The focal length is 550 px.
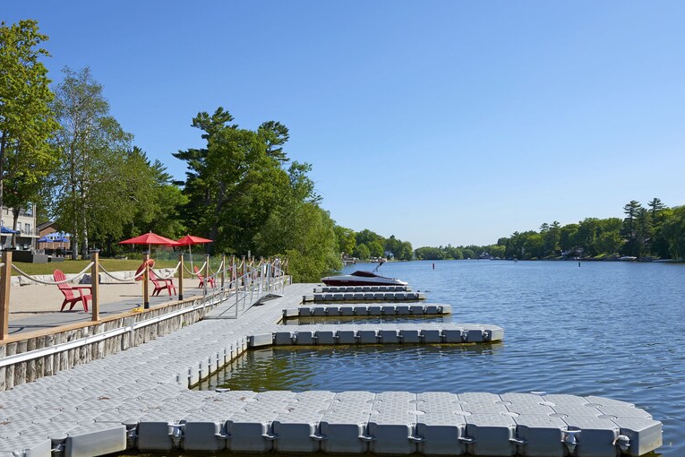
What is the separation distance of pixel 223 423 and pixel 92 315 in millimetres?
5601

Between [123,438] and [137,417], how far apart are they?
401 millimetres

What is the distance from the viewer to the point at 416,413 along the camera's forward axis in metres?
7.24

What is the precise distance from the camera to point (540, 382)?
10969 mm

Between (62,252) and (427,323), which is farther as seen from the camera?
(62,252)

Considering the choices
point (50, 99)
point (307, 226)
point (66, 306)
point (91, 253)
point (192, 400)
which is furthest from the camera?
point (307, 226)

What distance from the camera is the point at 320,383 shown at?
10927 mm

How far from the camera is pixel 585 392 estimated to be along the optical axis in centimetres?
1007

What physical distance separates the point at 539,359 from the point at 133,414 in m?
9.74

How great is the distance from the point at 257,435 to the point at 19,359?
4396 mm

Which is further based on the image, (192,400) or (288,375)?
(288,375)

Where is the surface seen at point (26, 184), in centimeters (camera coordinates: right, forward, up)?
(-1994, 3522, 280)

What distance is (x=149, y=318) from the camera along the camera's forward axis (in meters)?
13.4

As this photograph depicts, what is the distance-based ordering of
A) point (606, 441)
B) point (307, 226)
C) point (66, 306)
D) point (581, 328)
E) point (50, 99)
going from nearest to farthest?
point (606, 441) < point (66, 306) < point (581, 328) < point (50, 99) < point (307, 226)

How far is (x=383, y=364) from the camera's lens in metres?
13.0

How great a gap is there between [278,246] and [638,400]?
3342cm

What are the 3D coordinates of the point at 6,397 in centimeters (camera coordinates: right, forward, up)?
(-477, 796, -240)

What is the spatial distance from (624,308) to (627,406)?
66.8ft

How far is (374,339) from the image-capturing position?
50.9ft

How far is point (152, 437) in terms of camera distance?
687 cm

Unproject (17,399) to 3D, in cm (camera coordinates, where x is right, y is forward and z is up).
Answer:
(-458, 788, -241)

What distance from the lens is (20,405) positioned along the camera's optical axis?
7570mm

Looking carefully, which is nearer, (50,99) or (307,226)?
(50,99)
